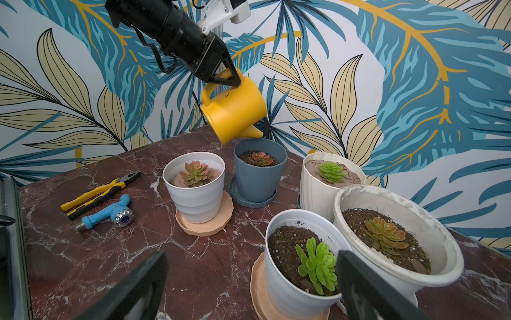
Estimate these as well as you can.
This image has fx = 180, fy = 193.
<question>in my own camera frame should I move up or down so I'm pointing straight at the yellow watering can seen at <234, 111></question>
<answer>up</answer>
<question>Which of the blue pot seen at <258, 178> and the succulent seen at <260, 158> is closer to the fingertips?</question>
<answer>the blue pot</answer>
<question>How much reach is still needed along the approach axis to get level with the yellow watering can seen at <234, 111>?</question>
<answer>approximately 26.0 centimetres</answer>
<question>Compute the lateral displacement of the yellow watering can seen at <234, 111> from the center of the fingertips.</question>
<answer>3.2 centimetres to the left</answer>
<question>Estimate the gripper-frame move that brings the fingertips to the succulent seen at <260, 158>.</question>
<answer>1.7 centimetres to the right; 9.2 centimetres down; 29.5 centimetres forward</answer>
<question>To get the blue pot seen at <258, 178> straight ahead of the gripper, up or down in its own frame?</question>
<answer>down</answer>
